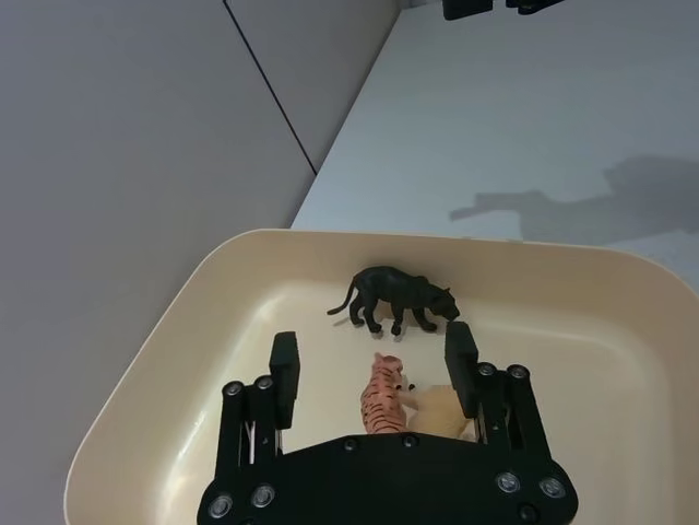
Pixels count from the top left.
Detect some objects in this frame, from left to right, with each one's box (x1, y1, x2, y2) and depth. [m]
- cream plastic bin: [64, 231, 699, 525]; 0.298 m
- black panther figurine: [328, 266, 460, 336]; 0.329 m
- beige animal figurine: [399, 385, 475, 441]; 0.279 m

